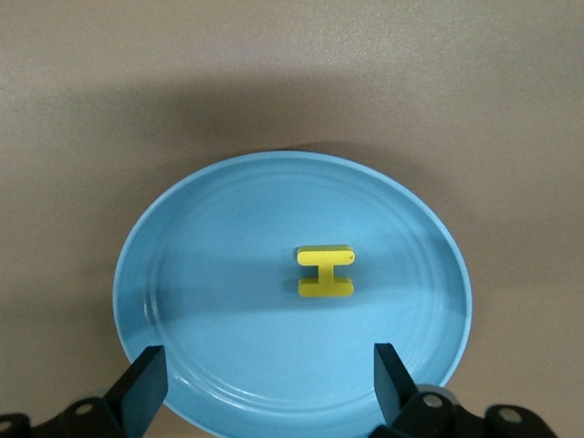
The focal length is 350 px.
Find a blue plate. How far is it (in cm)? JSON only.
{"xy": [270, 362], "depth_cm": 23.1}
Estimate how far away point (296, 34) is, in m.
0.17
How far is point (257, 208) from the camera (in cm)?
19.4
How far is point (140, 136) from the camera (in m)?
0.19
